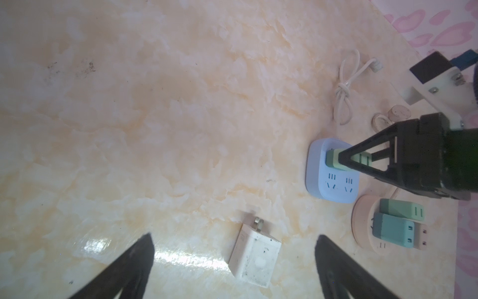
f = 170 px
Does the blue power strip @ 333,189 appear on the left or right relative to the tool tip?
right
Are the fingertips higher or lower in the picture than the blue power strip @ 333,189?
lower
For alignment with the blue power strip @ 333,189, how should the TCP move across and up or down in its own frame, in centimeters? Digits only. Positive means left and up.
-16.9, -9.0
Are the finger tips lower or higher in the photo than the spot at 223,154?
lower
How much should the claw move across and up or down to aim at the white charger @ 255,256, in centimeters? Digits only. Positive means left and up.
-3.1, -12.2
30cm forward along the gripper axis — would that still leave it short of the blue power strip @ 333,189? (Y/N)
N
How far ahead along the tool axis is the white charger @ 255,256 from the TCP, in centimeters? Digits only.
7.2
